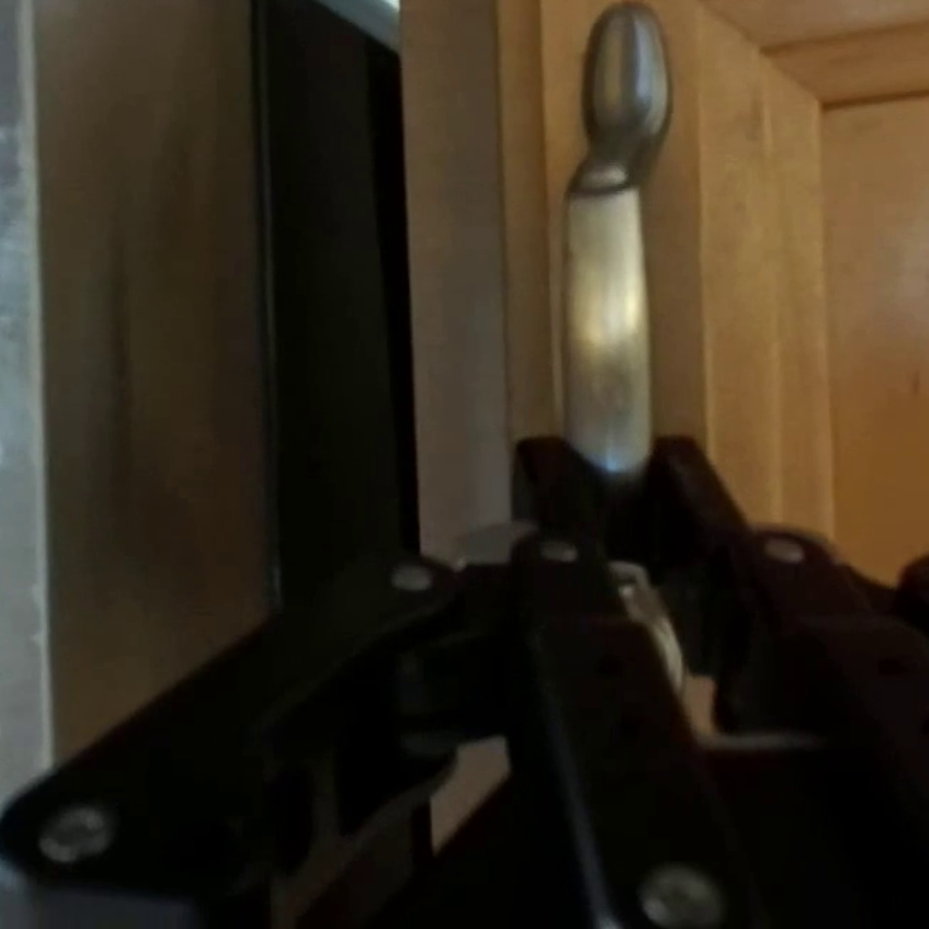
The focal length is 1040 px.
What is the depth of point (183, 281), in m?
0.17
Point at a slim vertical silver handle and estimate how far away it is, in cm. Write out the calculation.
Location: (606, 364)
Edge pixels: (600, 471), (626, 3)
Size in the image = sqrt((626 - 600)^2 + (471 - 3)^2) = 469 px
Physical size ≈ 7.6 cm
Distance from the camera = focal length * physical size / size in the image = 1040 * 7.6 / 469 = 16.9 cm
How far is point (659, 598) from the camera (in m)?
0.16
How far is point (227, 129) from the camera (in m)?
0.18
